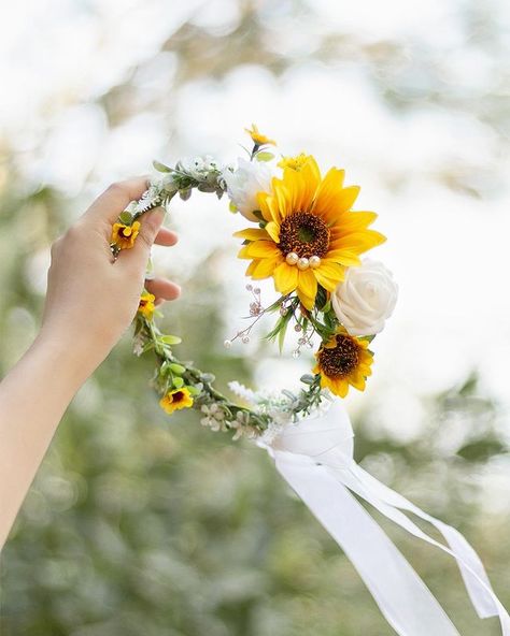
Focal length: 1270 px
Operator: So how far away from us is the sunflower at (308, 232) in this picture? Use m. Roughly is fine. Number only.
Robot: 0.88
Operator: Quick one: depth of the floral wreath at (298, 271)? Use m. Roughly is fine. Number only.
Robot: 0.86
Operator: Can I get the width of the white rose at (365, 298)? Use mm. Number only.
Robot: 53
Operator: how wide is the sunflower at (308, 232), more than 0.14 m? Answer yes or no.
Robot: no
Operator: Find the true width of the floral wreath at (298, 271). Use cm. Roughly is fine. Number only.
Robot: 19
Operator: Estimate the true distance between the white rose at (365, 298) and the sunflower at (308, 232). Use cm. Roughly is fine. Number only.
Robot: 6
